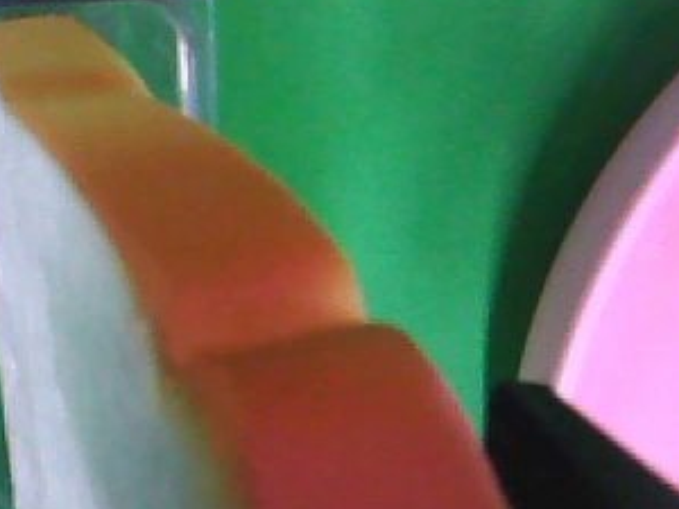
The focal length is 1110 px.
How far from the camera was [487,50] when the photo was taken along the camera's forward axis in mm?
201

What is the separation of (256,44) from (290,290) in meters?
0.110

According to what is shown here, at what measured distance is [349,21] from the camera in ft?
0.631

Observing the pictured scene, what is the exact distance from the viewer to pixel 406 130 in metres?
0.202

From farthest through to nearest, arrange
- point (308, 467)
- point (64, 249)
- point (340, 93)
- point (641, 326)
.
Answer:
point (641, 326)
point (340, 93)
point (64, 249)
point (308, 467)

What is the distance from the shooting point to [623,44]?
0.208 metres

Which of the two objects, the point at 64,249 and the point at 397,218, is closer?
the point at 64,249

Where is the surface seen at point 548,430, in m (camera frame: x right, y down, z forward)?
(0.019, 0.016, 0.109)

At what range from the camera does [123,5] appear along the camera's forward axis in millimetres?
180

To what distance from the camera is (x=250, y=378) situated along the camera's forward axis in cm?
7.8

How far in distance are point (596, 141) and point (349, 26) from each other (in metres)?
0.053

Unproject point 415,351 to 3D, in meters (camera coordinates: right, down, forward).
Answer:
(0.005, 0.007, 0.084)

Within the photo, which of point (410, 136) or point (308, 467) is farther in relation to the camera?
point (410, 136)

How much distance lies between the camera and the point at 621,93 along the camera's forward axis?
21.1 cm

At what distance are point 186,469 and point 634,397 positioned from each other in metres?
0.163

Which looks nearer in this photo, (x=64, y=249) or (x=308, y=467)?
(x=308, y=467)

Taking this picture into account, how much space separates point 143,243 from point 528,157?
0.130 m

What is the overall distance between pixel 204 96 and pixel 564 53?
0.215ft

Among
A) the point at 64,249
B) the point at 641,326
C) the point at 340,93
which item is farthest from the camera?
the point at 641,326

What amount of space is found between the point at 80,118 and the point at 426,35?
0.302 feet

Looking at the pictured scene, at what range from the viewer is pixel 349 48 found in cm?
19.4

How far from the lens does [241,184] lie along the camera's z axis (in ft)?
0.337

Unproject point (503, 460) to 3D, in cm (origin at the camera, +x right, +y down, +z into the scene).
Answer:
(1.6, 2.0, 11.5)
